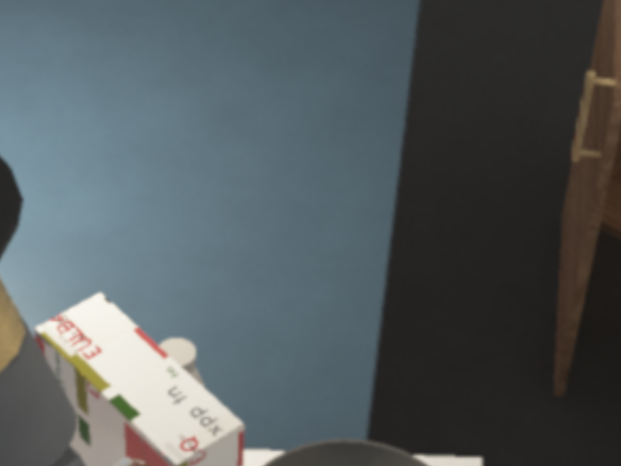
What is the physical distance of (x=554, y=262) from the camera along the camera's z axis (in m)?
2.627

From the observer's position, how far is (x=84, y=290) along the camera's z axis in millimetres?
1539

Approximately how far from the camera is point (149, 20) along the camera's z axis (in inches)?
72.58

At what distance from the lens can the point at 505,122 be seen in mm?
2872
